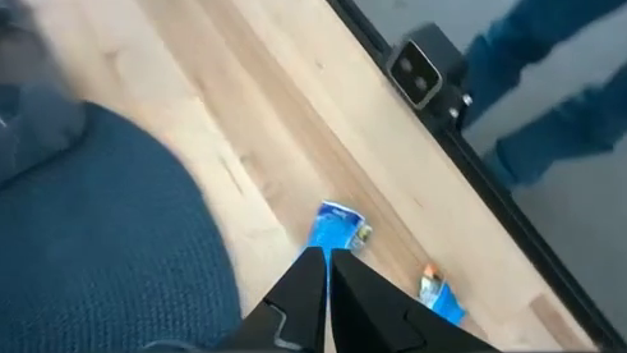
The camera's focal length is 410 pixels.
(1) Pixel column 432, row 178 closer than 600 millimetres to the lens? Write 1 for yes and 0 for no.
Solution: 1
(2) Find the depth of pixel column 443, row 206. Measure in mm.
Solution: Somewhere near 319 millimetres.
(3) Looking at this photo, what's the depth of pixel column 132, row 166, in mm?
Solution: That's 296 millimetres.
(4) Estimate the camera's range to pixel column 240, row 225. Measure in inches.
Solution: Maybe 11.6 inches.
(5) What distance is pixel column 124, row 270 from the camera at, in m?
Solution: The depth is 0.272 metres.
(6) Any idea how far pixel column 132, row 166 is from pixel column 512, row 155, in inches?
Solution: Best guess: 39.6 inches.
